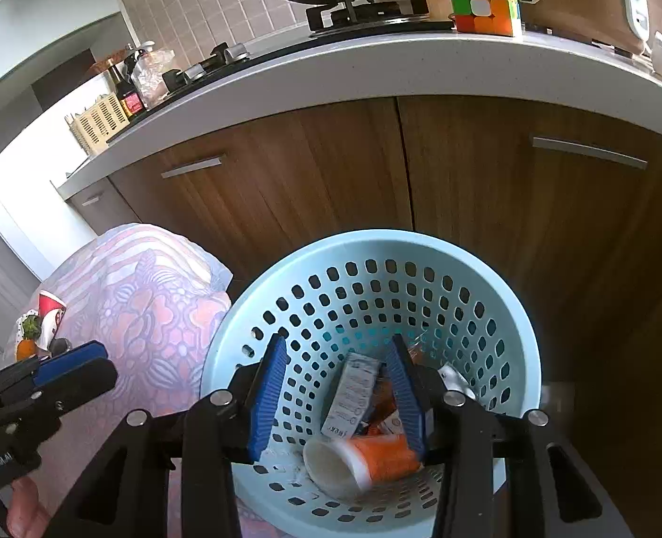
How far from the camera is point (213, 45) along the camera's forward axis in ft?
2.299

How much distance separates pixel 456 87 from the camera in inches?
7.44

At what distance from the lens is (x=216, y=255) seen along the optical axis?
569 mm

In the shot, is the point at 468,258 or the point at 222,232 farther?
the point at 222,232

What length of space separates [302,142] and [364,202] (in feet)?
0.340

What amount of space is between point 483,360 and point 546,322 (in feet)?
0.850

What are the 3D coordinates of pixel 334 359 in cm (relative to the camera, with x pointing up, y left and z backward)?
(-12.5, -0.4, -38.9)

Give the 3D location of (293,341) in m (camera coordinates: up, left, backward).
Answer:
(-0.083, 0.043, -0.329)

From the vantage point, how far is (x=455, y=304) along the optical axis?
0.869 feet

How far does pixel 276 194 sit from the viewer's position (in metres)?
0.381

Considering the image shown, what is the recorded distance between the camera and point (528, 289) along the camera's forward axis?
0.353m

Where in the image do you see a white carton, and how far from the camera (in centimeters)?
(350, 399), 35.0 centimeters

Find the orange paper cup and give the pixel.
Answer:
(366, 458)

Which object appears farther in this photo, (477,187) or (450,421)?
(477,187)

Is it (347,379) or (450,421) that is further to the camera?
(347,379)

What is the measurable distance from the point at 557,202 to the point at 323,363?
0.350 meters

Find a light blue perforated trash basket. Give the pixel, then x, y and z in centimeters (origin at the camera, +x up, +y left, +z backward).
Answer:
[475, 291], at (-2.0, -12.5, -23.1)

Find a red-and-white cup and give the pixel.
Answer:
[50, 310]

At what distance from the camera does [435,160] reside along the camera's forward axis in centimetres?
26.8

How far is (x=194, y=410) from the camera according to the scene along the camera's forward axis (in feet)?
0.228

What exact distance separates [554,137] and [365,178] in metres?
0.211
